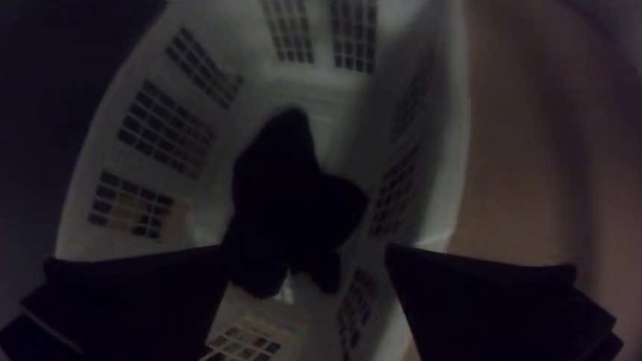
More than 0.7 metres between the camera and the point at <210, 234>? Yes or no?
no
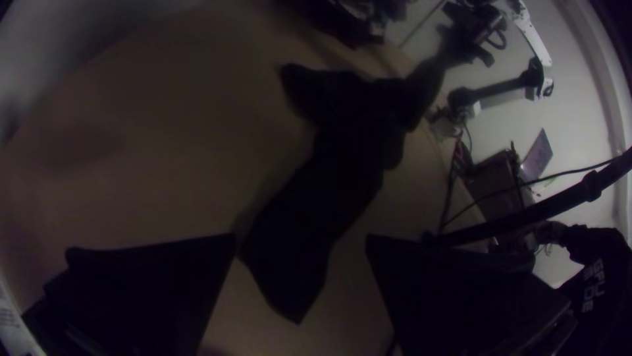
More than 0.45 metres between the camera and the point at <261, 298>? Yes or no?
no
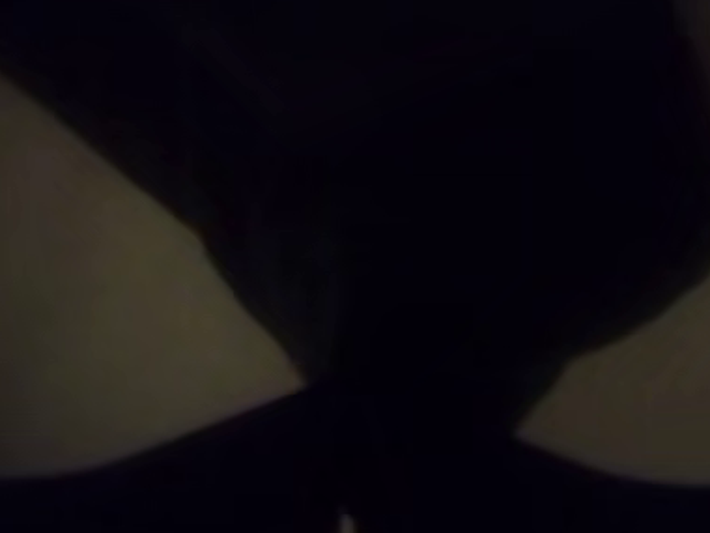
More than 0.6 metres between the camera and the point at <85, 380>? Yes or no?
no
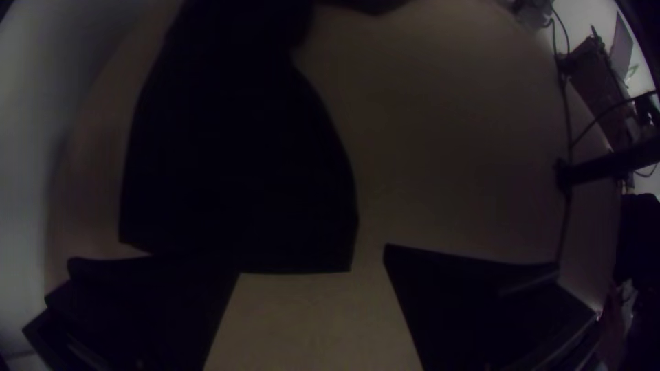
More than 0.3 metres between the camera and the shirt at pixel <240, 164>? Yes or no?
no
